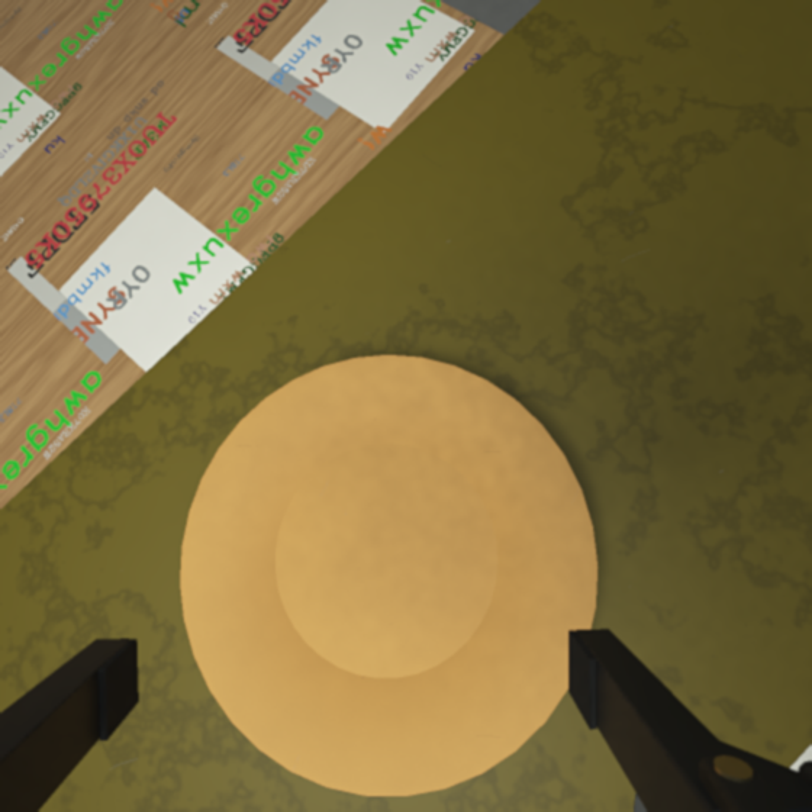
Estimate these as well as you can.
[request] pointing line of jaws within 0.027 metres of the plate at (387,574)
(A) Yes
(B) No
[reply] A
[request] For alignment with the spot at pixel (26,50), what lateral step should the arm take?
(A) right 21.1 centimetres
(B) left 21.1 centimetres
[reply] B
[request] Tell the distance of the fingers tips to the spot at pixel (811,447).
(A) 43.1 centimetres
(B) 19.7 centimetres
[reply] B
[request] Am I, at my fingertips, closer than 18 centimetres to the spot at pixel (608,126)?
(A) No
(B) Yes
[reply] A
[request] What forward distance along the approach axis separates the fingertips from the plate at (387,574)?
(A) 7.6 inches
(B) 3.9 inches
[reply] B
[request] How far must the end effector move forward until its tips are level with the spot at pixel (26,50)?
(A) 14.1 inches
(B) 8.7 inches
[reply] B
